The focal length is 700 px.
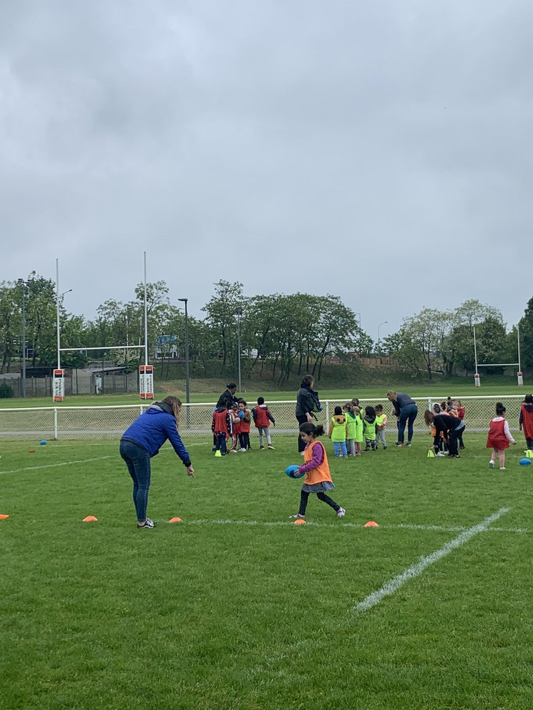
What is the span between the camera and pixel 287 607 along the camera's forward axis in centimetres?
569

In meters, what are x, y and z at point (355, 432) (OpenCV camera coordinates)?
(2.21, 1.92, 17.36)

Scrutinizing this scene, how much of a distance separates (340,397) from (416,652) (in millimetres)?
47961

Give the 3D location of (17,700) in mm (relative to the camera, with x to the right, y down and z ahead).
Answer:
(-1466, 2036, 4165)

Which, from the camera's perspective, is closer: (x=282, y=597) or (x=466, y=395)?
(x=282, y=597)

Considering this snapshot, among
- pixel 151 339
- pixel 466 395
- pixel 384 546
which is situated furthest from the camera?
pixel 151 339

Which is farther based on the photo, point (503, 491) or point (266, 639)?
point (503, 491)

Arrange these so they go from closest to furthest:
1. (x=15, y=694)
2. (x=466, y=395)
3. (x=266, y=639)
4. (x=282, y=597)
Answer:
1. (x=15, y=694)
2. (x=266, y=639)
3. (x=282, y=597)
4. (x=466, y=395)

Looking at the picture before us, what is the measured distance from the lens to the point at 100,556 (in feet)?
25.0

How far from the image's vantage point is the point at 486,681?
4.23 metres

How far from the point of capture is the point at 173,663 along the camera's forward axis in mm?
4646

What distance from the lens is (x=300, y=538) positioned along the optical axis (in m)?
8.18

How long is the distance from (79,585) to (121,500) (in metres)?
4.85

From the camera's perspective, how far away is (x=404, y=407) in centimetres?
1875

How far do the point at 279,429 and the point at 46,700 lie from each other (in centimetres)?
2214

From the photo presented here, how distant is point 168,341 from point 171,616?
73.6 metres

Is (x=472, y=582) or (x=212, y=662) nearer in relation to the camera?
(x=212, y=662)

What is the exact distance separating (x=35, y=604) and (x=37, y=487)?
745 cm

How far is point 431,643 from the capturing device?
15.9 ft

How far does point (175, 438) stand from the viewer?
29.0ft

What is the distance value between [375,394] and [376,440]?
43.1 metres

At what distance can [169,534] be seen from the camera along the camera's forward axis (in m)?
8.60

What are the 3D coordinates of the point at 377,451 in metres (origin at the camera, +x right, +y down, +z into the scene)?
(2.89, 2.51, 18.18)
